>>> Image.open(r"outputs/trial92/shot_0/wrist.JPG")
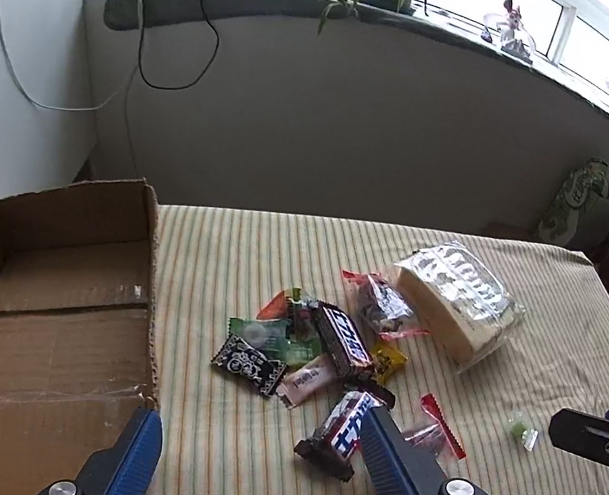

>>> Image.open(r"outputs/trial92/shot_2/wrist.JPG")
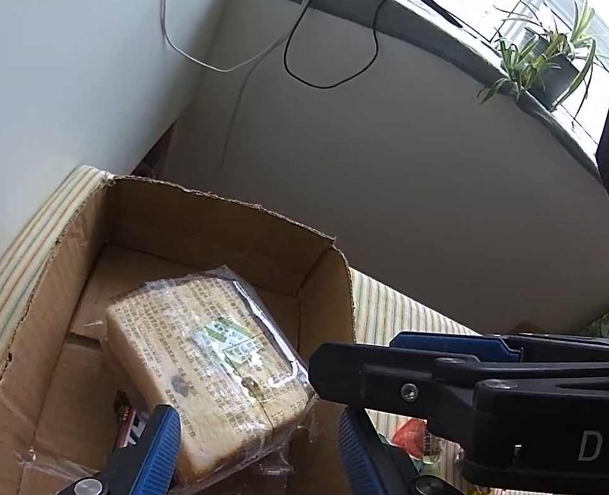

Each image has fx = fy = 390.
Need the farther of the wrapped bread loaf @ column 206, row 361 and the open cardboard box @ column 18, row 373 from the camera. wrapped bread loaf
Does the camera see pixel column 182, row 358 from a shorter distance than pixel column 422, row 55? Yep
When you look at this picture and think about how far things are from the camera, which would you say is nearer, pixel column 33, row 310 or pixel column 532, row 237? pixel column 33, row 310
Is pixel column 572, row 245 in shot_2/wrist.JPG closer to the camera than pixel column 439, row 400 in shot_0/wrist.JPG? Nope
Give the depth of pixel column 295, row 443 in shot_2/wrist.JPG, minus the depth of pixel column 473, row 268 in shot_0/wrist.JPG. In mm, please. -129
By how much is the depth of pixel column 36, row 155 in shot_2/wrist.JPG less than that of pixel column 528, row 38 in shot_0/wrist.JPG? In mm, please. 551
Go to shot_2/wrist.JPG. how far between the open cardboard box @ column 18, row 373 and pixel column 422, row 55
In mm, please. 630
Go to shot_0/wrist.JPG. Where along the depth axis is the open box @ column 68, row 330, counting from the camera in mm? 253
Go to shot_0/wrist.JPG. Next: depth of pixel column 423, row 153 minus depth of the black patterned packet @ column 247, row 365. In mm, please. 538
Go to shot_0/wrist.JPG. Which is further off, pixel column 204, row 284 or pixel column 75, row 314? pixel column 204, row 284
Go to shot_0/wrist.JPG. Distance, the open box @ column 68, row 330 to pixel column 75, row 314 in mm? 16
